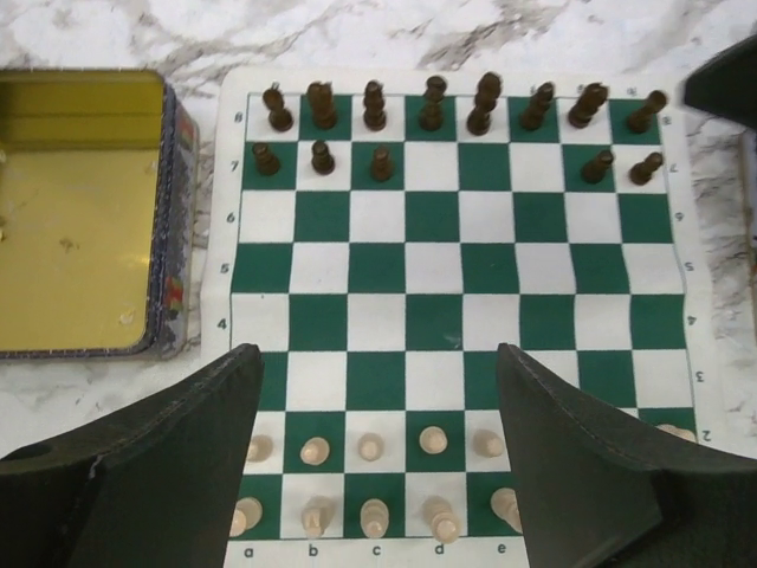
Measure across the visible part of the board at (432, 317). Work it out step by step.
True span ≈ 33.2 cm
Edges: (202, 317), (709, 317)
Span in pixels = 709 - 202 = 507 px
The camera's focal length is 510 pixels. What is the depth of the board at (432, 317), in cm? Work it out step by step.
Distance from the camera = focal length · true span / span in pixels = 510 · 33.2 / 507 = 33.4 cm
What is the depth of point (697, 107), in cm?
22.0
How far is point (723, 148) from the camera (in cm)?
36.9
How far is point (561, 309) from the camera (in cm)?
33.6
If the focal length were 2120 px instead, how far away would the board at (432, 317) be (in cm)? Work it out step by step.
Distance from the camera = focal length · true span / span in pixels = 2120 · 33.2 / 507 = 138.8 cm
